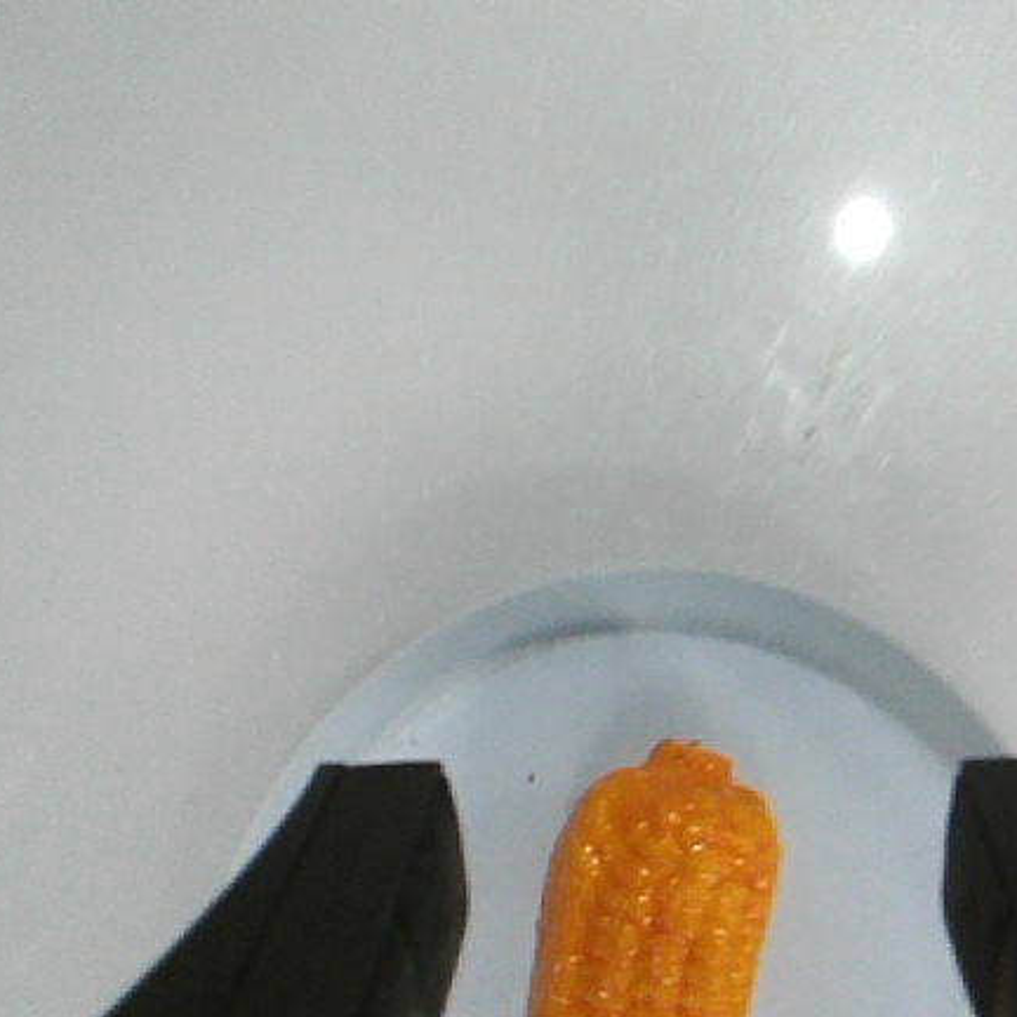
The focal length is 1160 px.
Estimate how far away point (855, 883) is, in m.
0.247
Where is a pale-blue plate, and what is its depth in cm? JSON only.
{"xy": [872, 709], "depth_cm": 25.3}
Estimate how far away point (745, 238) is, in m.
0.274
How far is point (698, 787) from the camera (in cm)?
21.1
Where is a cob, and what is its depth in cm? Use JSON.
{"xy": [648, 945], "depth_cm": 20.2}
